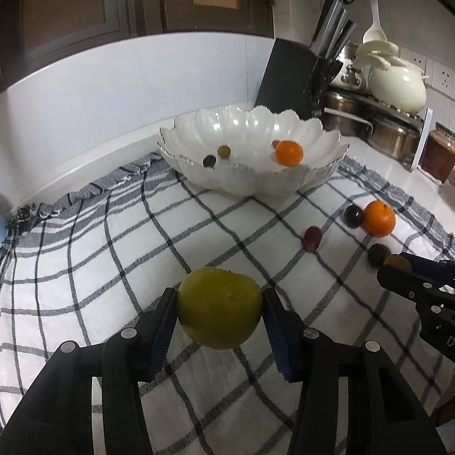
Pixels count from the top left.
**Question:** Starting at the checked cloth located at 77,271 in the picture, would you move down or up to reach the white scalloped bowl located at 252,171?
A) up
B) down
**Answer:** A) up

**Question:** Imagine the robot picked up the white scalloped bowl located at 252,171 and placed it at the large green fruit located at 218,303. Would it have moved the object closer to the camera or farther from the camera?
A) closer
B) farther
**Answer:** A) closer

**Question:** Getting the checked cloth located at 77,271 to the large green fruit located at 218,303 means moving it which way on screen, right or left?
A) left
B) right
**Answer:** B) right

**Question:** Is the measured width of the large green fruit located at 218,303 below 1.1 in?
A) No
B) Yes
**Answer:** A) No

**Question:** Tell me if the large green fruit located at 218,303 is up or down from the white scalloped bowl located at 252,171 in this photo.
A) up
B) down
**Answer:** B) down

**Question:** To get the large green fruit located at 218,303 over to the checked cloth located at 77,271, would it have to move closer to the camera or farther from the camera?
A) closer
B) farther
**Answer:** B) farther

